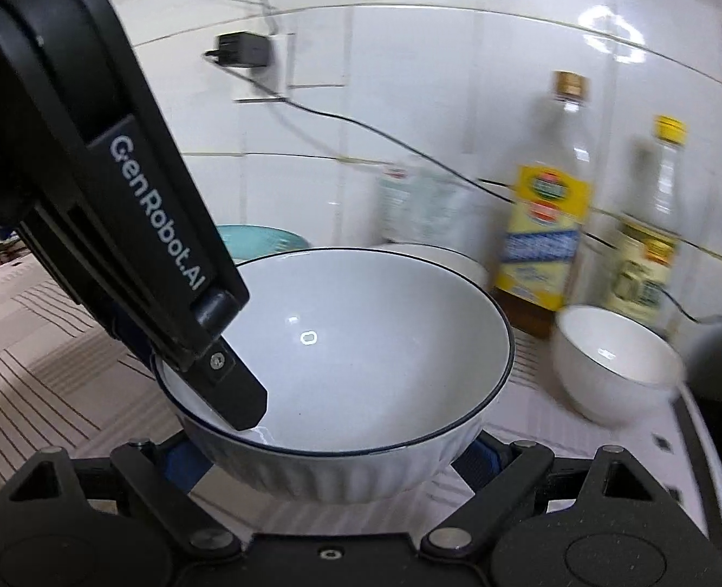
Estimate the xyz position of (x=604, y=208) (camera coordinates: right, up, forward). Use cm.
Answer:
(26.2, 9.6, 37.2)

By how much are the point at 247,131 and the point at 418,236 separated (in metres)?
0.279

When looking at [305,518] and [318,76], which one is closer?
[305,518]

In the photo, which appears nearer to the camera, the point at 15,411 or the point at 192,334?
the point at 192,334

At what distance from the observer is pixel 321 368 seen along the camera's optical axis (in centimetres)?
15.9

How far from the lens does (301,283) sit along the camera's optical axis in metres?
0.166

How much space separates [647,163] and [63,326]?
0.585 m

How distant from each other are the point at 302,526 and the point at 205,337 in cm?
12.2

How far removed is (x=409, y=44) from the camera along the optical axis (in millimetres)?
385

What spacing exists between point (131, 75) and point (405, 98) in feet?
1.305

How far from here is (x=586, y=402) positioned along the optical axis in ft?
0.809

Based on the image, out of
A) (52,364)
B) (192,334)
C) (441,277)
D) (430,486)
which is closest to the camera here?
(192,334)

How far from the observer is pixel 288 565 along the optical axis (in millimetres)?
48

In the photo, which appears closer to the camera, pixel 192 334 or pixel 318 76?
pixel 192 334

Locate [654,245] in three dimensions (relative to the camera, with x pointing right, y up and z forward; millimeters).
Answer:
(260, 48, 286)

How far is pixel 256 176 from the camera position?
518mm

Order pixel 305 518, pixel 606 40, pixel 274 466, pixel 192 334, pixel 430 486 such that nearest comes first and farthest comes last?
pixel 274 466 < pixel 192 334 < pixel 305 518 < pixel 430 486 < pixel 606 40

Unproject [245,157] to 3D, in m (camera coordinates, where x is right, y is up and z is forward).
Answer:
(-0.155, 0.189, 0.515)

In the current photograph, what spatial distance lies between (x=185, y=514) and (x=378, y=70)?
0.460m

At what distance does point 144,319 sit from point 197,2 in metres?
0.589

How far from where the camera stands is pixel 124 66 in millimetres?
64

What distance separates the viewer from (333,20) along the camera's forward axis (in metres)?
0.401

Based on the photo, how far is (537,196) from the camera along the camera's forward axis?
0.333 m
